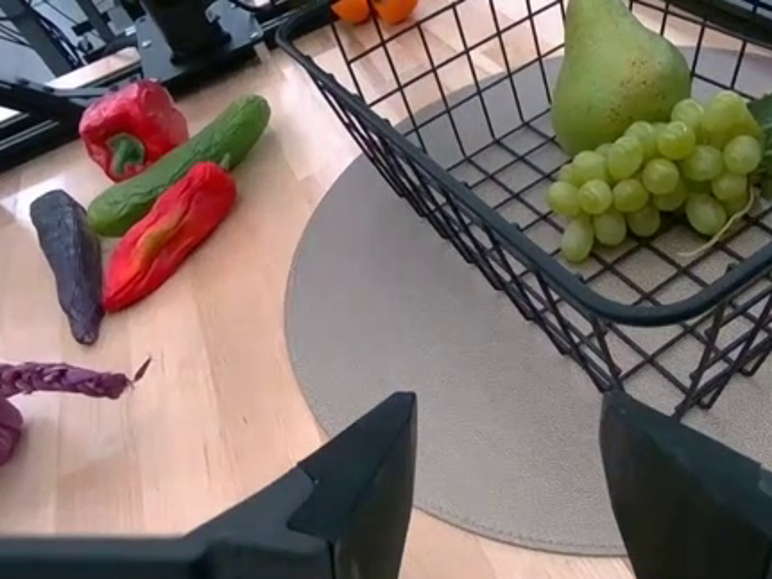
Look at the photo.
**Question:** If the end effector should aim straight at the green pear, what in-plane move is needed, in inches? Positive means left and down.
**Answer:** -2.7, -2.8

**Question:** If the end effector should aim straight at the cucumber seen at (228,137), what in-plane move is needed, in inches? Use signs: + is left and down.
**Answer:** +7.6, -1.4

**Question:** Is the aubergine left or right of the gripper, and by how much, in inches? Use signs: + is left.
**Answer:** +11.4

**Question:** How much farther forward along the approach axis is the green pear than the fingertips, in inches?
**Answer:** 8.3

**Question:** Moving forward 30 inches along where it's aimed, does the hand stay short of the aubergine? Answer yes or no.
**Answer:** no

